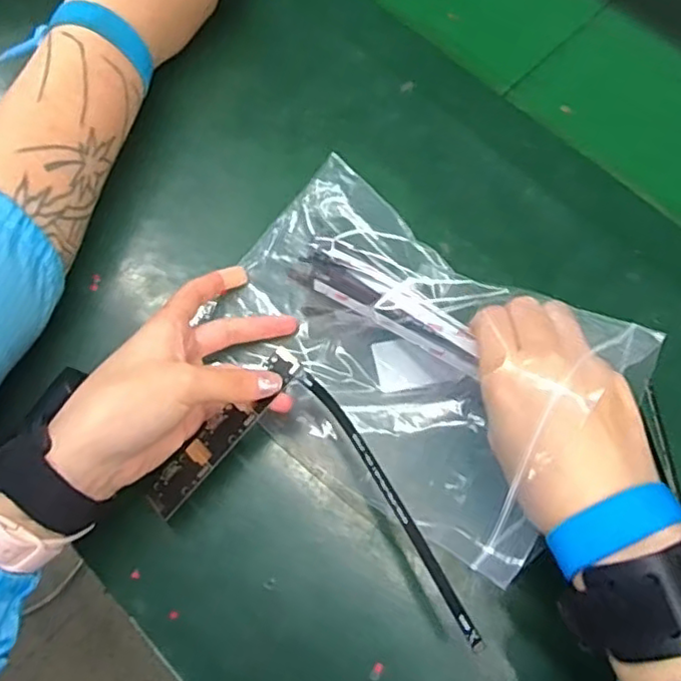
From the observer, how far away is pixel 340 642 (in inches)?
13.26

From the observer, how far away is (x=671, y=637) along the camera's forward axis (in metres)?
0.242

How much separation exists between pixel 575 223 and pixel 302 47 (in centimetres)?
22.7

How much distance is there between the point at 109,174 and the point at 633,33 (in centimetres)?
40.0

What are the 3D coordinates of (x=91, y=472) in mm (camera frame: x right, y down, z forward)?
(-113, 60, 294)

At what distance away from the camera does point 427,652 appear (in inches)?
13.22

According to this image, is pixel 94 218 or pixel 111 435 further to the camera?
pixel 94 218

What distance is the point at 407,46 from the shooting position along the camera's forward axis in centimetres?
46.6

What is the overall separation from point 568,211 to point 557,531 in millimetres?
221

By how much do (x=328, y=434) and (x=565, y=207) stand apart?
21.2 cm

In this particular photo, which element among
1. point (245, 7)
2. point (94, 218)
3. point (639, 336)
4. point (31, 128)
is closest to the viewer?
point (639, 336)

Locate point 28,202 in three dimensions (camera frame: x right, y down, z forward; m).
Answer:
(-0.173, -0.077, 0.355)

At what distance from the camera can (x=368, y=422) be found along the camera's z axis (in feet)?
1.181

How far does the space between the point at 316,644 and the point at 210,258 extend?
0.234 meters

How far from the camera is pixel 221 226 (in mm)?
418

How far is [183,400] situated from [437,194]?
0.223 meters

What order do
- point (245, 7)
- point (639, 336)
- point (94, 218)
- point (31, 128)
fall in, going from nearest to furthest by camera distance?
point (639, 336)
point (31, 128)
point (94, 218)
point (245, 7)

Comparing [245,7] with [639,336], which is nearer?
[639,336]

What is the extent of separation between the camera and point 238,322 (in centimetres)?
37.8

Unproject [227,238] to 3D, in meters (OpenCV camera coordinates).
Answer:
(-0.073, -0.066, 0.415)

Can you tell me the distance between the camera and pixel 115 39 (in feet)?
1.324

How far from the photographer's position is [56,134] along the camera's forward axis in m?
0.367

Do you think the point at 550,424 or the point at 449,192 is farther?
the point at 449,192
